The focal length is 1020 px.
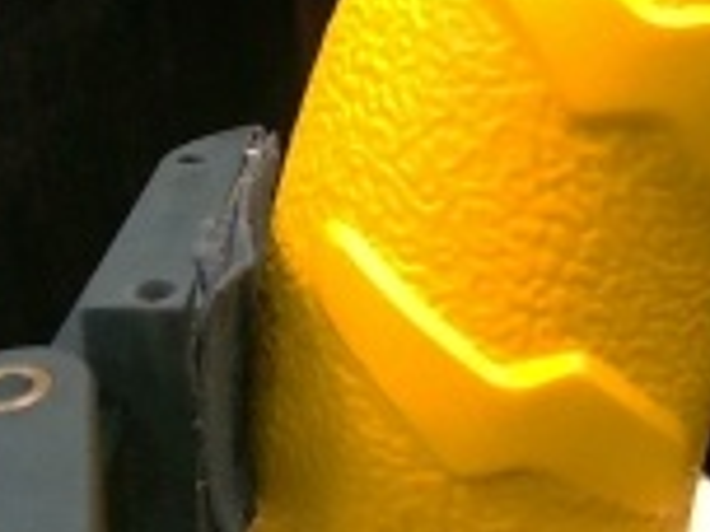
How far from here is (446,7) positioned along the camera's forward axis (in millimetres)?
67

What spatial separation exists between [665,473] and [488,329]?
0.019 meters

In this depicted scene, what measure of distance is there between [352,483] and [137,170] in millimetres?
1171

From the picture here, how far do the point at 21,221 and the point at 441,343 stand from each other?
112.9 centimetres

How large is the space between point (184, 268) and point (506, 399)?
2.6cm

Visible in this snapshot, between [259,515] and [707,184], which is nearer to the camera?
[707,184]

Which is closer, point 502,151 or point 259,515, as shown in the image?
point 502,151

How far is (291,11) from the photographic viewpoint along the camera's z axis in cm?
134.2

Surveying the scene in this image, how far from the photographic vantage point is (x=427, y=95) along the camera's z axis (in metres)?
0.069

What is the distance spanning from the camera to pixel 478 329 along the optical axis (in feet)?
0.233

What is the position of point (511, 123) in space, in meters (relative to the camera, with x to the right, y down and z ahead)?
(0.010, -0.009, 0.066)

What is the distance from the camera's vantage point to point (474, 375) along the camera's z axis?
71mm

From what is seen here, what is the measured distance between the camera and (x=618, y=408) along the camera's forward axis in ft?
0.236

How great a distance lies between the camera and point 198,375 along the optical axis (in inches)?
2.94

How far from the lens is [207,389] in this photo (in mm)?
76

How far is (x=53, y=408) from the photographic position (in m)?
0.069

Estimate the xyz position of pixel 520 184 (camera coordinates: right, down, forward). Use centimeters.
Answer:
(1.1, -0.6, 6.7)

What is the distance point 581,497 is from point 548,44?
33 millimetres

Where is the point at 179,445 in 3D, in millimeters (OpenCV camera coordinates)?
(-13, 13, 76)

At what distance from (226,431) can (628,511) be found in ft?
0.101
